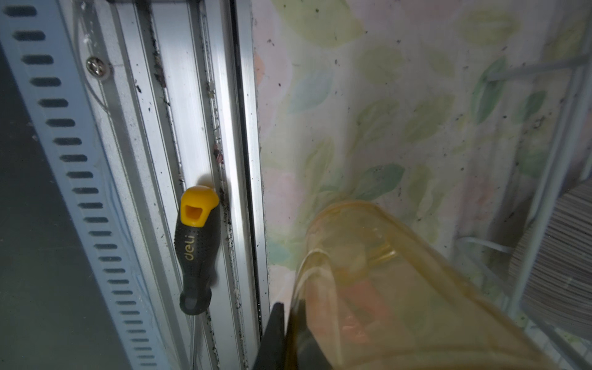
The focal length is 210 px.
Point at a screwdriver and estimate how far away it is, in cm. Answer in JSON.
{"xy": [198, 221], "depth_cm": 13.1}
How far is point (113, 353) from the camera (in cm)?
20.5
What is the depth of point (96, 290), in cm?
17.9
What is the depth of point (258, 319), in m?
0.201
